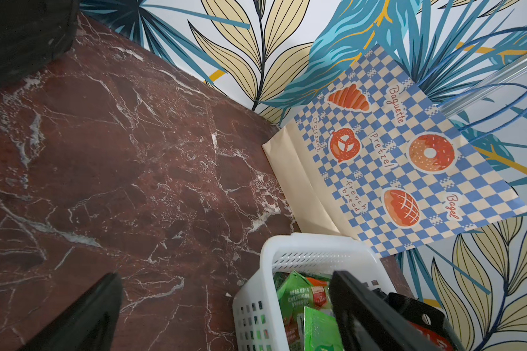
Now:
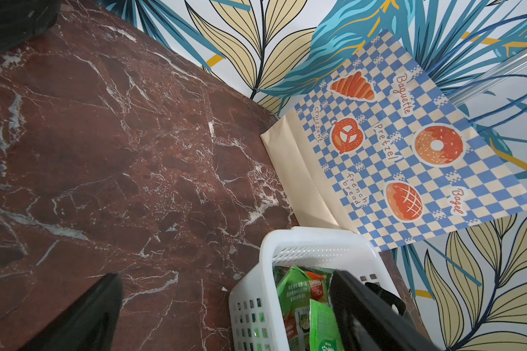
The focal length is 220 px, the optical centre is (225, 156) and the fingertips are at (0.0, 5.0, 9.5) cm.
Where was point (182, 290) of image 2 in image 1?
[188, 294]
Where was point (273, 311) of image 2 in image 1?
[273, 312]
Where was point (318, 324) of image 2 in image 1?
[313, 330]
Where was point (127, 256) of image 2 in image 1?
[136, 262]
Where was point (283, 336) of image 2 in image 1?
[283, 337]
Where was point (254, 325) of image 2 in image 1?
[256, 327]
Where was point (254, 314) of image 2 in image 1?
[256, 317]
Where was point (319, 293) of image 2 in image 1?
[321, 300]
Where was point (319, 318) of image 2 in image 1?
[314, 325]
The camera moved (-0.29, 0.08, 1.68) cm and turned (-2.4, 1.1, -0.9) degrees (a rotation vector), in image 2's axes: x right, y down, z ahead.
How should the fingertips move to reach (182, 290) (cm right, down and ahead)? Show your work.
Match in image 1: (188, 294)
Lens distortion: small
With the camera's turn undone = (188, 294) rotated by (2.4, -1.1, 0.9) degrees = (183, 281)
Shift in y = 281 - 290 = -9 px, too small to triangulate
Estimated depth ~ 23.7 cm
Right of the camera ~ -4.7 cm
Down from the camera ~ 13.5 cm
Offset = (right, down, depth) - fingertips = (-4.7, 13.5, 23.7) - (0.0, 5.0, 9.5) = (-4.7, 8.5, 14.2) cm
Between the fingers? no
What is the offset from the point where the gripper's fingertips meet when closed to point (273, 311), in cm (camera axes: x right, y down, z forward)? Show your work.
Match in image 1: (273, 312)
Lens distortion: small, but non-square pixels can throw off triangulation
Estimated depth ~ 17.0 cm
Right of the camera ~ 3.7 cm
Down from the camera ~ 11.3 cm
Offset = (right, down, depth) - fingertips = (3.7, 11.3, 17.0) - (0.0, 5.0, 9.5) = (3.7, 6.3, 7.5) cm
Between the fingers? no
